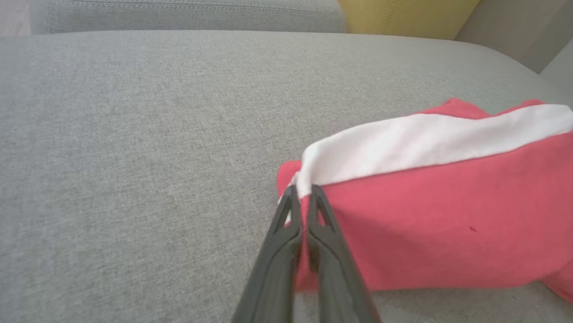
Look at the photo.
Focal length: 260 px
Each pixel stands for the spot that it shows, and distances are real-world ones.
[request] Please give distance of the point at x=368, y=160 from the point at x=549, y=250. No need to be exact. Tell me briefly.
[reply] Estimated: 10 cm.
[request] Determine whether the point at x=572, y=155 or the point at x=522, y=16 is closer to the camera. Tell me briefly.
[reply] The point at x=572, y=155 is closer.
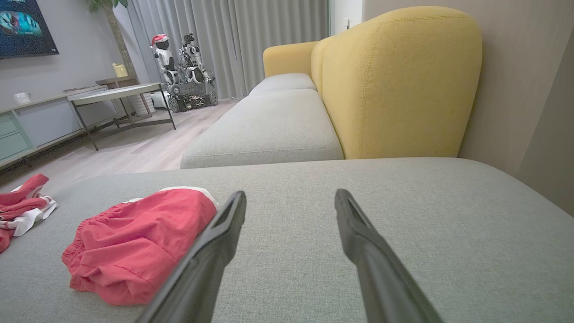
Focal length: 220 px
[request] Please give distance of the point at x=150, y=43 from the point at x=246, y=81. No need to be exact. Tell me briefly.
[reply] Estimated: 161 cm.
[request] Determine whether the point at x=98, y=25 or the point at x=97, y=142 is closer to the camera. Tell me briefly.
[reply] The point at x=97, y=142 is closer.
